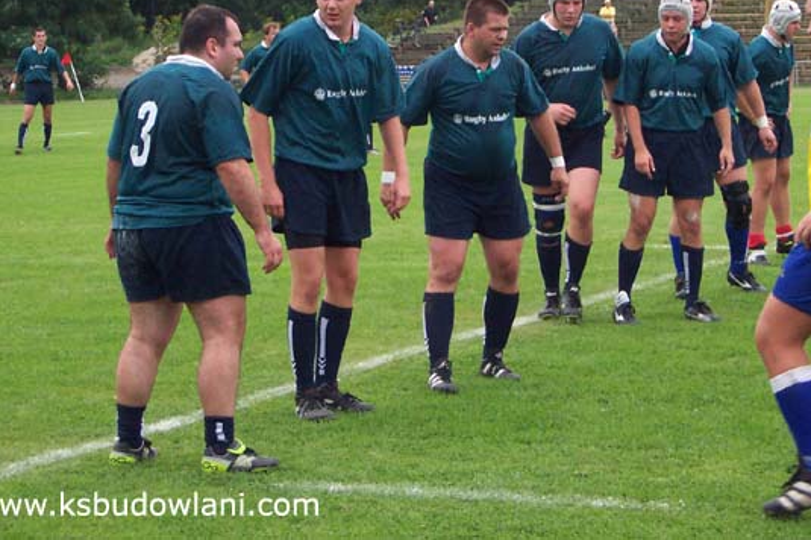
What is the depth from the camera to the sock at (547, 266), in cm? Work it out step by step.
Opposite edges: (548, 233), (550, 293)
Physical span across the view ≈ 33.4 cm
Span in pixels = √((550 - 548)² + (293 - 233)²) = 60 px
Focal length ≈ 2730 px
Distance = focal length × physical span / span in pixels = 2730 × 33.4 / 60 = 1519.7 cm
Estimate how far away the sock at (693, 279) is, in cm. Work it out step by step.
Opposite edges: (691, 246), (691, 304)
Physical span across the view ≈ 32.0 cm
Span in pixels = 304 - 246 = 58 px
Distance = focal length × physical span / span in pixels = 2730 × 32.0 / 58 = 1506.2 cm
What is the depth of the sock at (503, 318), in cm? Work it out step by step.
Opposite edges: (501, 291), (491, 357)
Physical span across the view ≈ 29.7 cm
Span in pixels = √((501 - 491)² + (357 - 291)²) = 67 px
Distance = focal length × physical span / span in pixels = 2730 × 29.7 / 67 = 1210.2 cm
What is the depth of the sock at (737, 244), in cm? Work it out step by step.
Opposite edges: (733, 222), (733, 273)
Physical span across the view ≈ 31.1 cm
Span in pixels = 273 - 222 = 51 px
Distance = focal length × physical span / span in pixels = 2730 × 31.1 / 51 = 1664.8 cm
